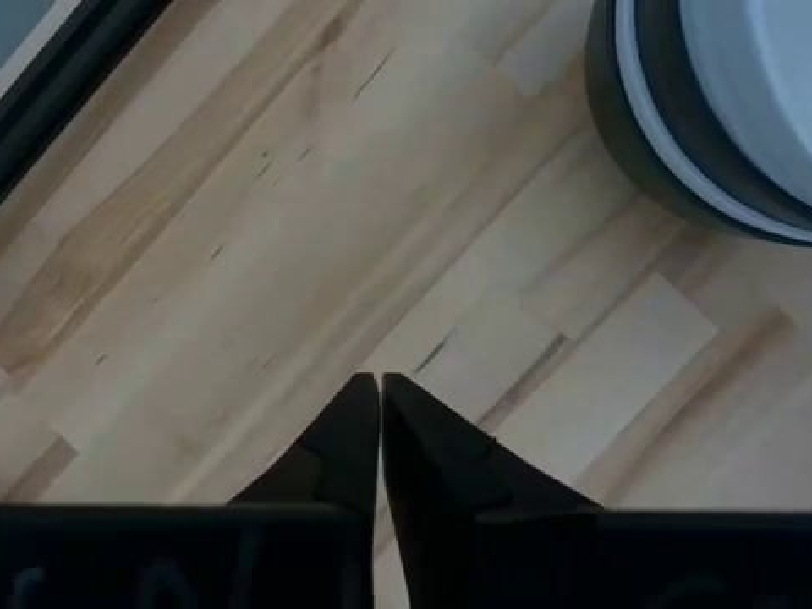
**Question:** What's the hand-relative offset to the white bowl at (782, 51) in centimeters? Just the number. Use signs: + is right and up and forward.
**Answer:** 8.9, 6.8, 3.8

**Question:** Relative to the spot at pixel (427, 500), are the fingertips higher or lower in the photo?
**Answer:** higher

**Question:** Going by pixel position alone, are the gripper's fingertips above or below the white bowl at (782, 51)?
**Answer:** below

